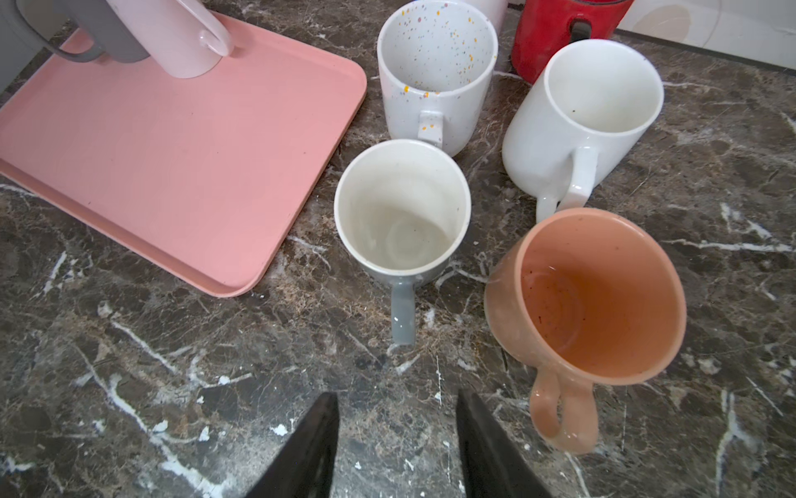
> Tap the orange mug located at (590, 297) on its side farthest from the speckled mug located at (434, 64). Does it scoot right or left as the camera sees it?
Left.
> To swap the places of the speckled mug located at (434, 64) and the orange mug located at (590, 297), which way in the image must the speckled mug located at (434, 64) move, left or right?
Right.
